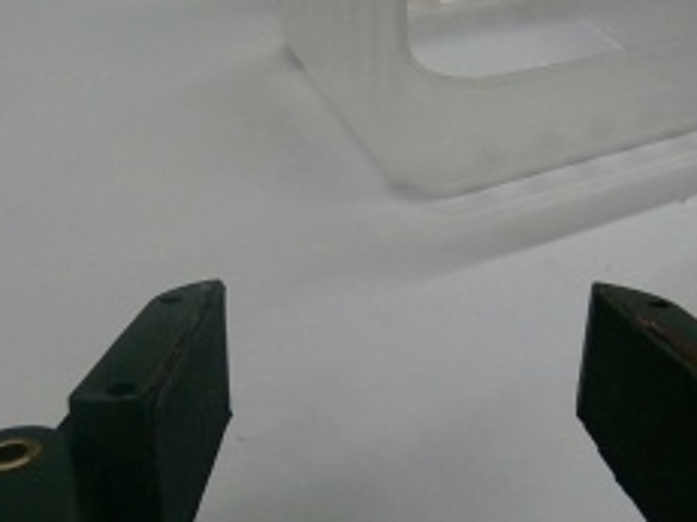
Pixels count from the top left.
Depth-wise, the surface at <7, 351> or the surface at <614, 16>: which comes first?
The surface at <7, 351>.
Is the surface at <429, 52> located more distant from the camera compared to the surface at <553, 496>?
Yes.
For this image, determine the depth of the surface at <345, 312>.
Approx. 7.9 inches.
Depth of the surface at <393, 245> minus depth of the surface at <544, 478>?
Approx. 2.1 inches.
